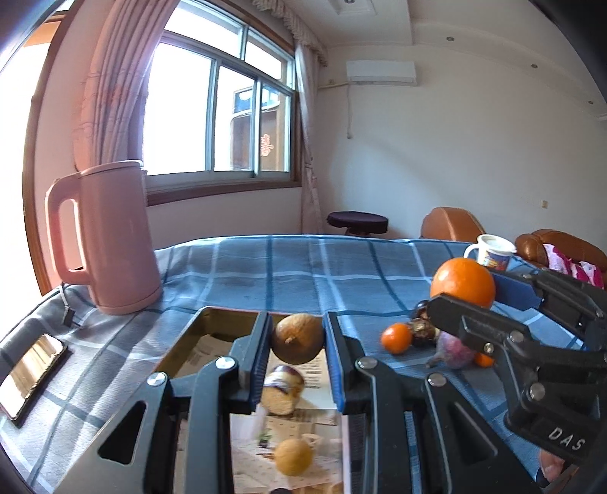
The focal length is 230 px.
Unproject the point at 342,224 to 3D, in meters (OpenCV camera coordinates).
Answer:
(0.415, -0.328, 2.082)

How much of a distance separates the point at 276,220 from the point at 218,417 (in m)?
2.074

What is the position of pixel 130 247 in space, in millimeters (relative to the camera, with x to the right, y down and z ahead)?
(-252, -19, 286)

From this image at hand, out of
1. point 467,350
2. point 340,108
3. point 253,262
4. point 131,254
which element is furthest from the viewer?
point 340,108

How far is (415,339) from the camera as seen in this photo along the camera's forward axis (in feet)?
0.780

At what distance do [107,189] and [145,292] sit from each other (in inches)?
6.72

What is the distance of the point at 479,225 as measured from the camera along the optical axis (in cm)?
112.1

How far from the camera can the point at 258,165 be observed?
1.785 meters

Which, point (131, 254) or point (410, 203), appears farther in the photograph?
point (410, 203)

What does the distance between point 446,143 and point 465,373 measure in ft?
8.344

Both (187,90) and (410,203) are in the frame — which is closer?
(187,90)

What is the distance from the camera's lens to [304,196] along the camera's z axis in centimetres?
243.0

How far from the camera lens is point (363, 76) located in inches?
73.34

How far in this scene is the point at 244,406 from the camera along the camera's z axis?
2.58 inches

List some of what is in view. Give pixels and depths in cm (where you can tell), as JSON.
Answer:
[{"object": "brown round fruit", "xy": [297, 337], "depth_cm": 10.2}, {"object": "stool", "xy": [356, 222], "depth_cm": 203.0}, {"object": "purple fruit", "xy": [453, 352], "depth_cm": 18.4}, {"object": "open gold tin", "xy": [197, 331], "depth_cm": 22.6}, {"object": "pink kettle", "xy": [102, 239], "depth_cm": 24.8}, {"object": "phone", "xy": [32, 368]}]

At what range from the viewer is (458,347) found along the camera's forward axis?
0.595 ft

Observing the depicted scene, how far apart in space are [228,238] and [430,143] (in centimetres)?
243.7

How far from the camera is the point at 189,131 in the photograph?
1.153 m
